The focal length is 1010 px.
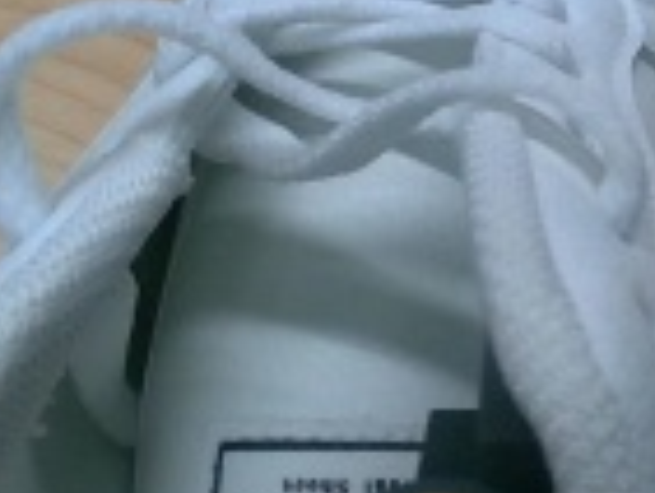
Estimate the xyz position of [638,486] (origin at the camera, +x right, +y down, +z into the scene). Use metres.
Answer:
(0.023, 0.018, 0.072)

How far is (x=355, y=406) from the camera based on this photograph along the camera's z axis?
0.352 ft

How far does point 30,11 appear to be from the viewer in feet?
0.879

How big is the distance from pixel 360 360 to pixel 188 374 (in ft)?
0.062

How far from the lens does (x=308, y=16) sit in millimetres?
112

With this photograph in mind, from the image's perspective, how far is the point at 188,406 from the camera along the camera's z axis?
0.370ft

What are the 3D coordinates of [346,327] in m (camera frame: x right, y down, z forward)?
(0.002, 0.009, 0.112)

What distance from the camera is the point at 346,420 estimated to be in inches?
4.20

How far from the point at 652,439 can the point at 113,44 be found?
20.5 cm

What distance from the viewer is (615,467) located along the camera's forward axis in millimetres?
72

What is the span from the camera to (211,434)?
0.110 metres

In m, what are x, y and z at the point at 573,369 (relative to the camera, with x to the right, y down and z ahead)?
(0.019, 0.009, 0.075)

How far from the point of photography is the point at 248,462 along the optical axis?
0.349ft

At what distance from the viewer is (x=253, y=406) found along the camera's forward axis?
0.109 meters
